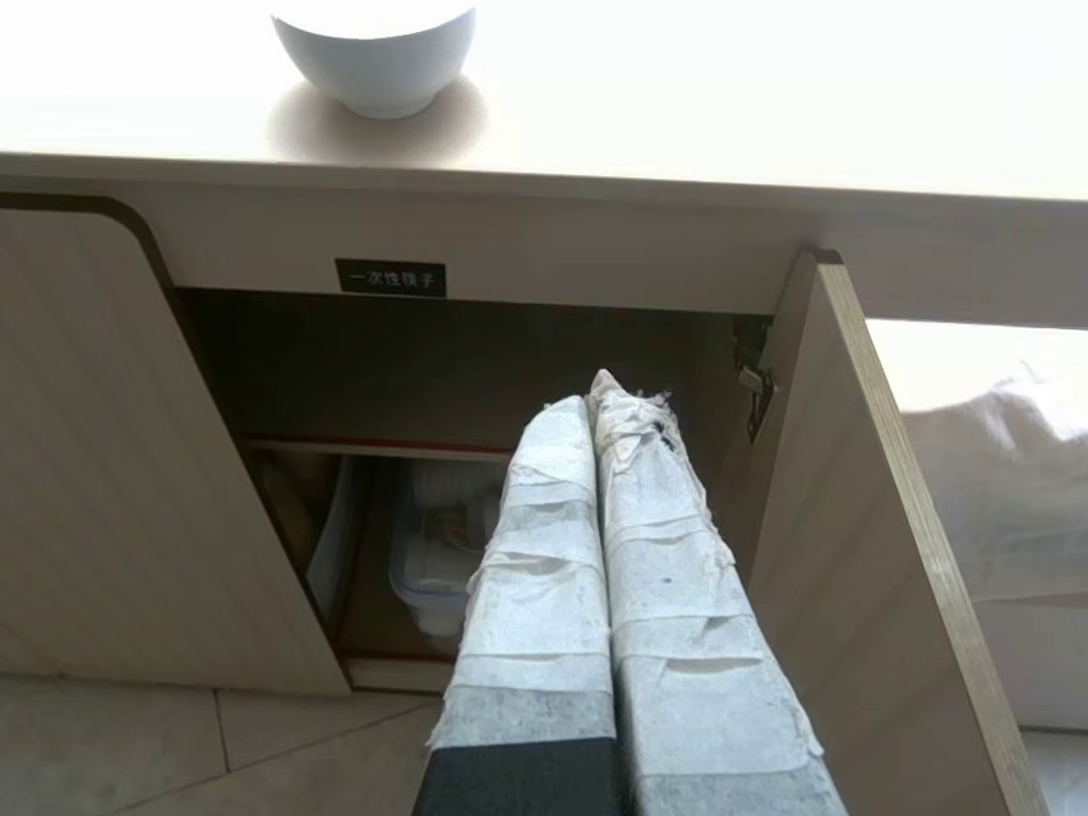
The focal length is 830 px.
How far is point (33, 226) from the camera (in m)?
0.462
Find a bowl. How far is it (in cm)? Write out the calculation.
Position in the image: (377, 52)
Edge pixels: (291, 59), (464, 59)
Size in the image = 464 - 291 = 173 px
Real size ≈ 8.5 cm
Distance from the camera = focal length · real size / size in the image = 830 · 8.5 / 173 = 40.8 cm
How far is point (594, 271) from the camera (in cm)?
48.3
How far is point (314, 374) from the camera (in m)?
0.893
